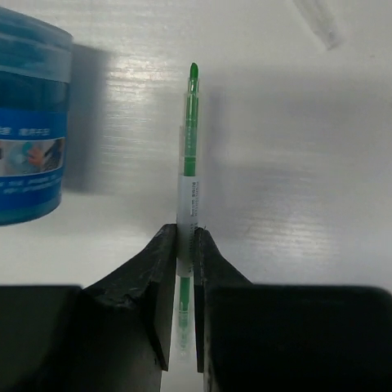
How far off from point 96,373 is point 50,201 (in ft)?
0.303

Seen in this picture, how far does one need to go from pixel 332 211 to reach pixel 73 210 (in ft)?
0.460

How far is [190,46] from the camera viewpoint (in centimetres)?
15.0

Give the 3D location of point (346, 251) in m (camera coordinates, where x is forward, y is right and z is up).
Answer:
(0.182, 0.087, -0.032)

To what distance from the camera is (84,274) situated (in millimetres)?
180

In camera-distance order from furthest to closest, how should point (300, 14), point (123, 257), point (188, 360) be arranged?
point (188, 360) > point (123, 257) > point (300, 14)

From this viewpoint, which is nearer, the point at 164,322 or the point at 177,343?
the point at 164,322

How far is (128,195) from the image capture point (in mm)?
169

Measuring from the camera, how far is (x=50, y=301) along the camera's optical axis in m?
0.036

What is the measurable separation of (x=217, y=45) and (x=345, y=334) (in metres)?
0.146

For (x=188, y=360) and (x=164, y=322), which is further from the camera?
(x=188, y=360)

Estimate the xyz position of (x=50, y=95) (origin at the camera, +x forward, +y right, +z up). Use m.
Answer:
(0.116, -0.053, 0.036)

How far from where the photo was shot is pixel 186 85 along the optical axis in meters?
0.154

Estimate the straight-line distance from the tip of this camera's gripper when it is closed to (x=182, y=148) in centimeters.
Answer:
4.2

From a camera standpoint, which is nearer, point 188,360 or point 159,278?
point 159,278

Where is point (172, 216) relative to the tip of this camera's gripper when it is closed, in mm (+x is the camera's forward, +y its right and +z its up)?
(23, -8, 7)

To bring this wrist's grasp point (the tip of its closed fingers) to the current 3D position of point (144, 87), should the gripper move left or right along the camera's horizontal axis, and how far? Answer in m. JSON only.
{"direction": "left", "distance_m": 0.020}

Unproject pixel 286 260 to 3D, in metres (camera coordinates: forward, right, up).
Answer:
(0.182, 0.052, -0.037)

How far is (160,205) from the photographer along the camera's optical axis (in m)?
0.171

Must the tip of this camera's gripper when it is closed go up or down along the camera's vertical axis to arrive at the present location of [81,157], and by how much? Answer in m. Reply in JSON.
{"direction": "up", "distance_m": 0.038}

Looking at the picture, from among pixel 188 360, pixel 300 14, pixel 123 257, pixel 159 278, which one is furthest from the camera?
pixel 188 360

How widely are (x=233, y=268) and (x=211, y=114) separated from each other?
0.090 meters

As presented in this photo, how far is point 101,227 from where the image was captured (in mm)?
173

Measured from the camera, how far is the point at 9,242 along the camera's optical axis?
173 millimetres

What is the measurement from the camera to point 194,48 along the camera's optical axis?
150mm

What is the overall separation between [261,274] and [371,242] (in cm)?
6.6

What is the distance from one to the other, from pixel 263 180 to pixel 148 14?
9.7 centimetres
